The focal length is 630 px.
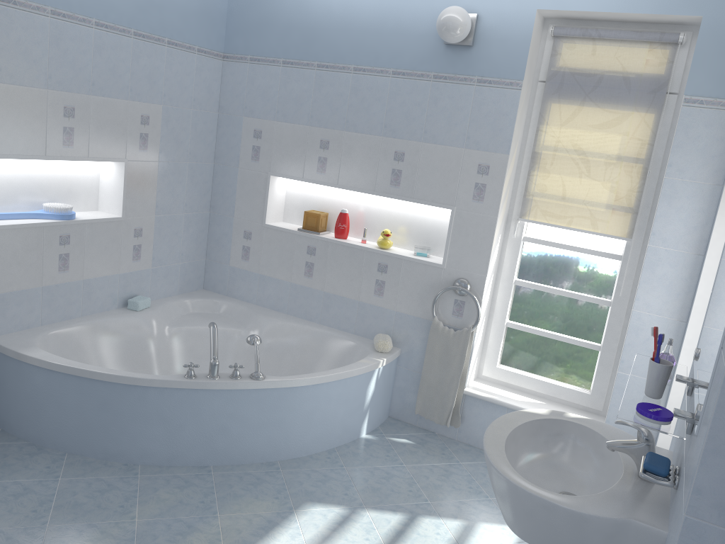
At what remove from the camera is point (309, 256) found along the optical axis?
3996mm

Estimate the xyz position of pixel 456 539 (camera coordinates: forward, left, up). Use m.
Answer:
(2.77, -0.41, -1.18)

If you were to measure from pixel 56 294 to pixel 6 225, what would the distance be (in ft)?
1.61

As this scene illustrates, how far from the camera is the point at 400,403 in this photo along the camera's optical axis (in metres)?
3.83

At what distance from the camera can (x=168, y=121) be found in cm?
381

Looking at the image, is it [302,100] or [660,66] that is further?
[302,100]

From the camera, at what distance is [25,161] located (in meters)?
3.25

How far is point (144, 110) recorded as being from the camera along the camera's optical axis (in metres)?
3.62

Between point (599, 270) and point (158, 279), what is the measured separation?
2.66m

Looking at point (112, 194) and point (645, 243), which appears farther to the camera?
point (112, 194)

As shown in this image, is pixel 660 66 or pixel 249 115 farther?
pixel 249 115

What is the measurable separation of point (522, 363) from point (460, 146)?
1.30 metres

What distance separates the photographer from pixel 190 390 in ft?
9.66

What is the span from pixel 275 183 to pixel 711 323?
295cm

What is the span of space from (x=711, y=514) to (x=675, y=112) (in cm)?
241

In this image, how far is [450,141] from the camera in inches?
137

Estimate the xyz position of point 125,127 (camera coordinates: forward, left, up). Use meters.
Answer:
(3.53, 1.33, 0.81)

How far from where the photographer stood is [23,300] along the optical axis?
3205 millimetres

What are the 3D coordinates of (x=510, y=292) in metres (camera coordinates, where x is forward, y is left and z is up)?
(3.62, -0.85, -0.12)

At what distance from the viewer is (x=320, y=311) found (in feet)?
13.2

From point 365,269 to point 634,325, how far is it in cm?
153

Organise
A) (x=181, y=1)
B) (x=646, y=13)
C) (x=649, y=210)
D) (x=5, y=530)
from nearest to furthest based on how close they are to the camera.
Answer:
(x=5, y=530), (x=646, y=13), (x=649, y=210), (x=181, y=1)

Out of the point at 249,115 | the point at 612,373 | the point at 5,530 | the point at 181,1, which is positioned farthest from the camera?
the point at 249,115
